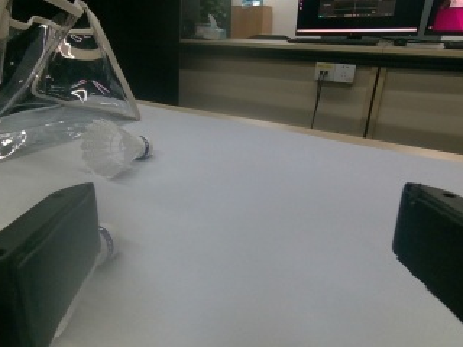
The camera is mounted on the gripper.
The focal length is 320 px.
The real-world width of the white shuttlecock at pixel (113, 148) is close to 6.1 centimeters.
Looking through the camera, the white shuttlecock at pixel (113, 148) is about 32.2 centimeters away.
